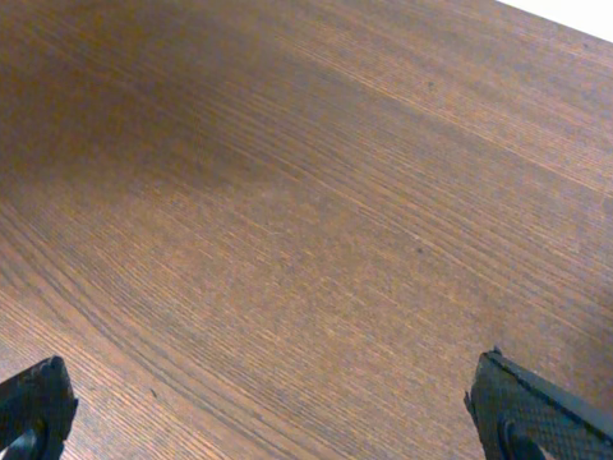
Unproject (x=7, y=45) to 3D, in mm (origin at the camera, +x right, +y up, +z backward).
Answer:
(-275, 170, -358)

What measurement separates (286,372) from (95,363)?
0.12m

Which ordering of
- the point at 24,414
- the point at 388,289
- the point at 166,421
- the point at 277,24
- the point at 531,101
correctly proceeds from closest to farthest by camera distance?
the point at 24,414
the point at 166,421
the point at 388,289
the point at 531,101
the point at 277,24

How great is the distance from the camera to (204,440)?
240 mm

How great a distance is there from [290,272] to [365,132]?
0.13m

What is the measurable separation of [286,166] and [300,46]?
124mm

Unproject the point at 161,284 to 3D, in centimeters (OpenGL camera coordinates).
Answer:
(-9.9, -3.7, -27.6)

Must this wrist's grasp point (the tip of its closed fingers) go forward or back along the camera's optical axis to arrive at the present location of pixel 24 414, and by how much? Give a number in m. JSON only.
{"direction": "back", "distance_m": 0.021}

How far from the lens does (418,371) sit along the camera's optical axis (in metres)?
0.26

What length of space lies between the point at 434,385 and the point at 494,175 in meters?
0.16

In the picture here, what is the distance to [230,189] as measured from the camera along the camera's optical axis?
30.7 cm

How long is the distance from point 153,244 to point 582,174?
1.050ft

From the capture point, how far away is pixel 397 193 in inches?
12.24

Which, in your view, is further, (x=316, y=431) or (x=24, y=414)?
(x=316, y=431)

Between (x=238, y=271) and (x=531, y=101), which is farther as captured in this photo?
(x=531, y=101)

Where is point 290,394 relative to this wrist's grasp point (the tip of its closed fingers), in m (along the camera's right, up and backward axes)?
(-0.002, -0.066, -0.158)

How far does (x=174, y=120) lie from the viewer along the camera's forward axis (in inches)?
13.01

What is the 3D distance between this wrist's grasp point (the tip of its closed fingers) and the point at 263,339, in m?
0.17

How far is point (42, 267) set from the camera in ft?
0.91

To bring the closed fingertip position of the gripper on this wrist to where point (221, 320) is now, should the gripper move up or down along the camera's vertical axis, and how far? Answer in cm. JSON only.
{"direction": "down", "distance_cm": 2.5}

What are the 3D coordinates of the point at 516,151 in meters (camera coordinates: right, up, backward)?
(0.160, 0.060, -0.329)

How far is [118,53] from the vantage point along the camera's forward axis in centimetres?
35.8

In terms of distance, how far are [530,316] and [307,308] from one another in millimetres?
145

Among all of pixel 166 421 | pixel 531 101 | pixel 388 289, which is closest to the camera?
pixel 166 421

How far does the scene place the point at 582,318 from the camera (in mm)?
279

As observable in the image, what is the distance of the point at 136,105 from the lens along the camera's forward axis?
0.34m
